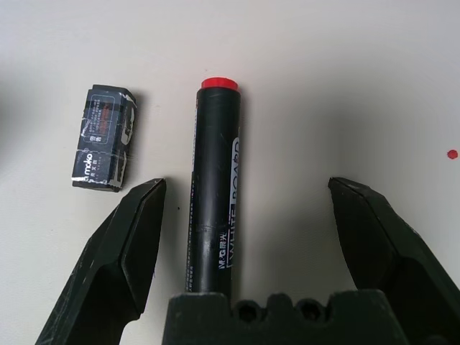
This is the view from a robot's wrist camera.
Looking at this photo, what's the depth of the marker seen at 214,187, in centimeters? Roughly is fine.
11
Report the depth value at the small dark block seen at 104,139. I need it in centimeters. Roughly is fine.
12
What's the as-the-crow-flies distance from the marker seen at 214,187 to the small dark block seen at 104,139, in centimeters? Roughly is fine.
5
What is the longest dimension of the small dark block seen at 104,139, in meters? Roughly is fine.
0.04
